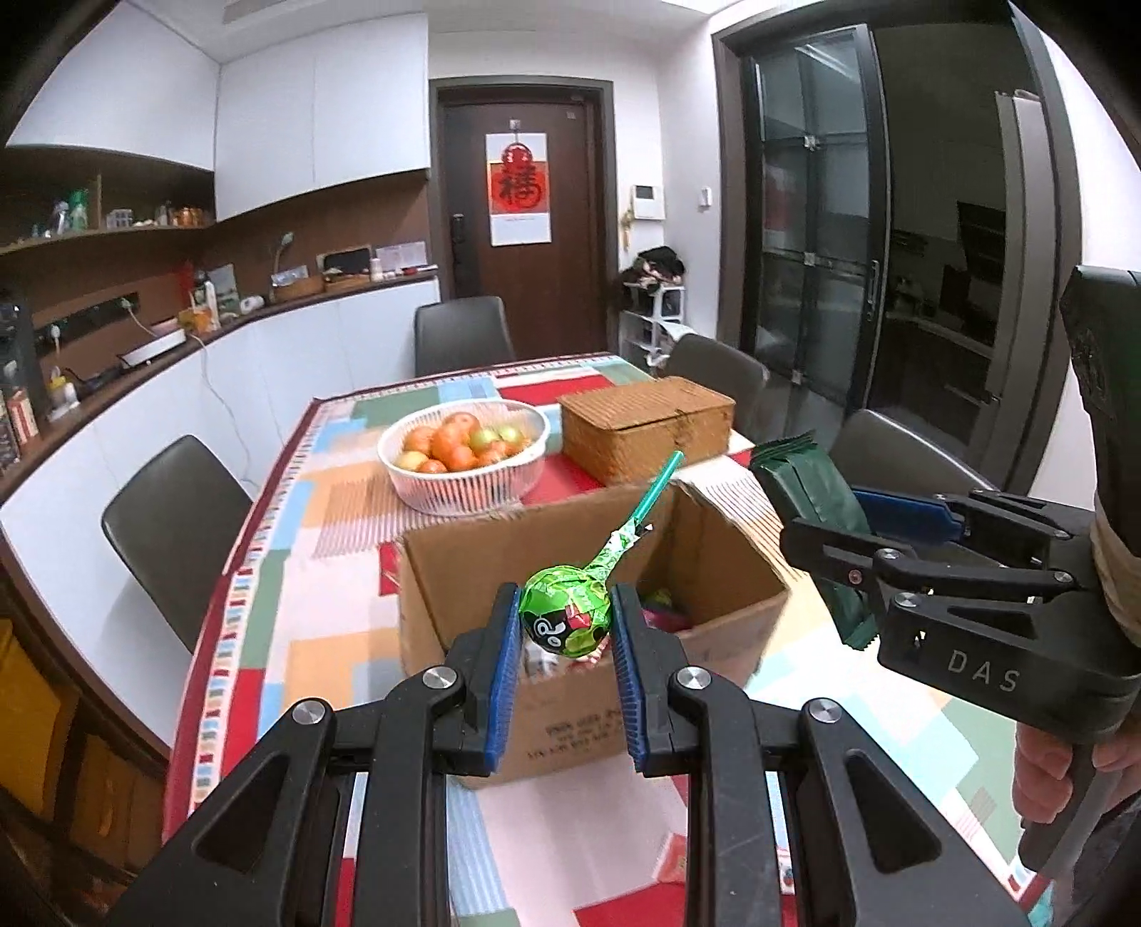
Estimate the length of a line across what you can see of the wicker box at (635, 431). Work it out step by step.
True span ≈ 27.9 cm
Opposite edges: (563, 444), (733, 415)
Span in pixels = √((733 − 563)² + (444 − 415)²) = 172 px
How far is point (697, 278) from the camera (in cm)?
196.4
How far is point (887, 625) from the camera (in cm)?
8.7
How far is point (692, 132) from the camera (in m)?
1.590
